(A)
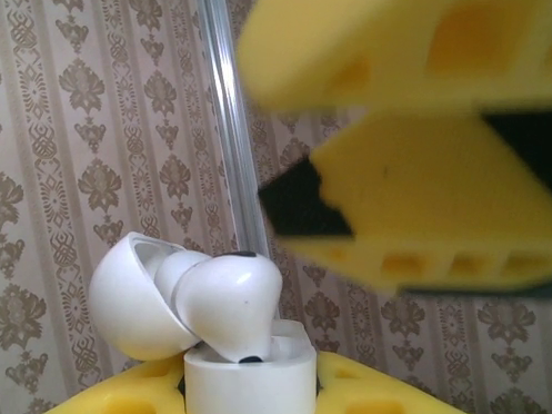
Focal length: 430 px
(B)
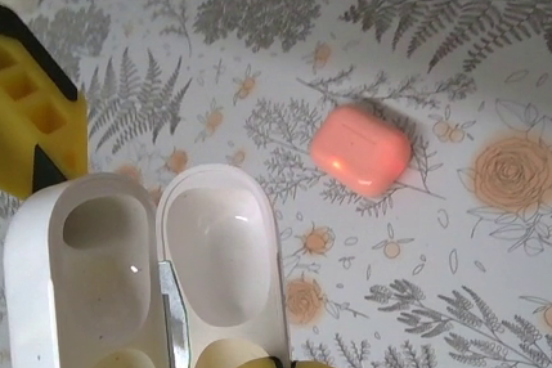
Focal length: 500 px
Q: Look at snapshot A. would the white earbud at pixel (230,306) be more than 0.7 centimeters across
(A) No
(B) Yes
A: B
